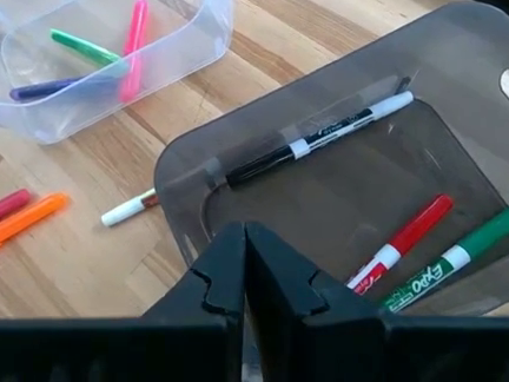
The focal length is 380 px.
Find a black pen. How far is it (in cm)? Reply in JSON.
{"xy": [290, 152], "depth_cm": 25.1}
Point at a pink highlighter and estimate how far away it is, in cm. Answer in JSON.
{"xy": [136, 39], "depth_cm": 30.2}
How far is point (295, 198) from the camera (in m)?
0.252
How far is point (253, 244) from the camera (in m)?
0.087
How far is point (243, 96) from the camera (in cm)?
28.3
